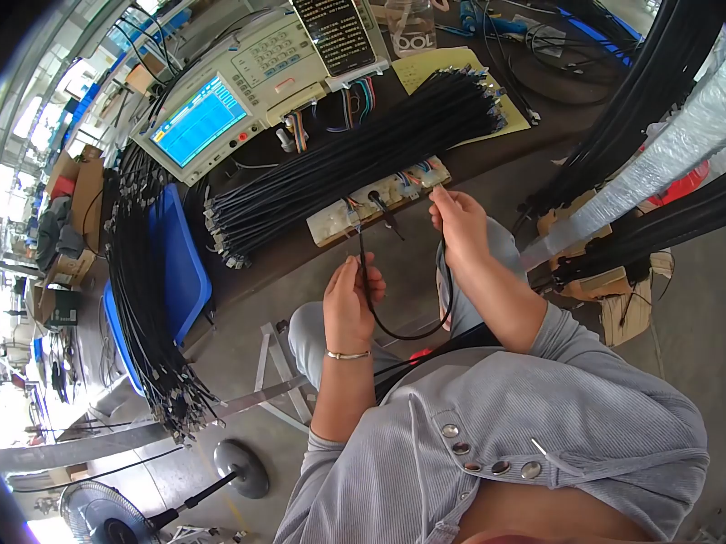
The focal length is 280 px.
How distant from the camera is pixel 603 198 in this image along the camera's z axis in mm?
245

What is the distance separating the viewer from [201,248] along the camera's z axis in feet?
1.616

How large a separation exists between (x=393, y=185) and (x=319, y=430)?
37.6 cm

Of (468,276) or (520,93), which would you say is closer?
(468,276)

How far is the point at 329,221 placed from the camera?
0.423m

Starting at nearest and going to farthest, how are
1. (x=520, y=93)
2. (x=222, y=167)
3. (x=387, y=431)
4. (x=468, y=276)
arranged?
(x=387, y=431)
(x=468, y=276)
(x=520, y=93)
(x=222, y=167)

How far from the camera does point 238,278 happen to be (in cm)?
47.0

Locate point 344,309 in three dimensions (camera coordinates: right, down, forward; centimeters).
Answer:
(-2.4, 4.9, 35.9)

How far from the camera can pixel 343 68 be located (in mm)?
337

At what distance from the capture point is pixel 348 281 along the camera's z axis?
372mm

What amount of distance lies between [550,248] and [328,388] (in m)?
0.463

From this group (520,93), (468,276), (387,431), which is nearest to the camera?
(387,431)

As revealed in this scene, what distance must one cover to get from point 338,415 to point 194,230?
1.526 feet

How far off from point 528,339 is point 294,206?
391 mm

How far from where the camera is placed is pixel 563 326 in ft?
0.978

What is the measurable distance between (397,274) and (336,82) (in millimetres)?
831

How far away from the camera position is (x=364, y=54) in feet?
1.047

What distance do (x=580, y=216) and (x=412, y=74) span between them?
406mm

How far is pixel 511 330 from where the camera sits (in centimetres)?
32.8

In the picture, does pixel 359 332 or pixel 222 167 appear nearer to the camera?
pixel 359 332

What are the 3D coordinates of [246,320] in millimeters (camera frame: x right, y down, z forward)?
(-574, 233, 1271)

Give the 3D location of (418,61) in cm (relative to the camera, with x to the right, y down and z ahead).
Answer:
(10.3, -43.2, 44.1)

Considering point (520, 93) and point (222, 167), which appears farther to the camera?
point (222, 167)
